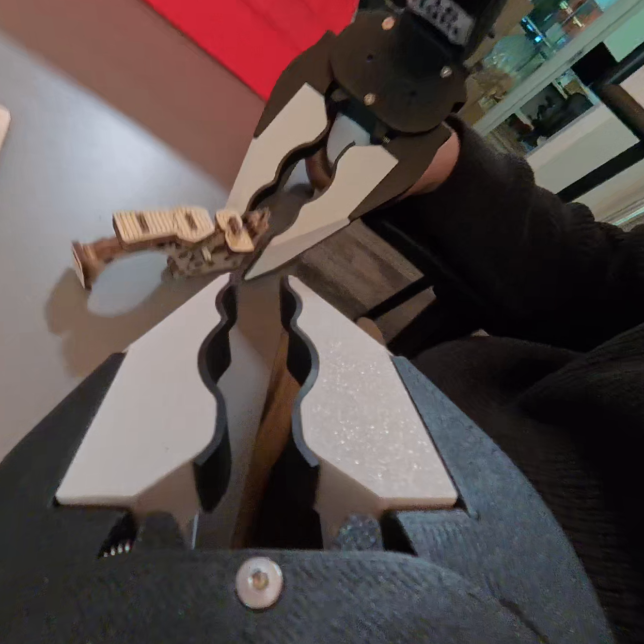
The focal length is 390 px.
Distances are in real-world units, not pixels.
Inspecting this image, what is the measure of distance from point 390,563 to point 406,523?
10 millimetres

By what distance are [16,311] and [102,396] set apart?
0.094 meters

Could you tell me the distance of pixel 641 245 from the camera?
339 mm

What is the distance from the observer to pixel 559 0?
4.724 metres

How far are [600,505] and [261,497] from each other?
154 mm

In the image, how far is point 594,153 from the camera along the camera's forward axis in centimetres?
261.3

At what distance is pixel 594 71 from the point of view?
364.4cm

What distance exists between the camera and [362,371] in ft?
0.303

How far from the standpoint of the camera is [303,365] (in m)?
0.104

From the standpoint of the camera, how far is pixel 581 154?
2.650 meters

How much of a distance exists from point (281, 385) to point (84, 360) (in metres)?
0.100

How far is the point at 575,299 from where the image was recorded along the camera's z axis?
34.8cm

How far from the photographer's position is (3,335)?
5.03 inches

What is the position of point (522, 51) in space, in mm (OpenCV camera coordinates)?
(1928, -2687, 4206)

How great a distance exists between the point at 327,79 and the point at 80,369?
0.190 metres

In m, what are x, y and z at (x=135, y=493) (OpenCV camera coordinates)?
(-0.031, 0.028, 0.060)

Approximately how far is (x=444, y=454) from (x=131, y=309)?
14.6 cm

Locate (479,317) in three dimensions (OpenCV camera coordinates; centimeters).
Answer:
(13.6, -0.4, 37.9)
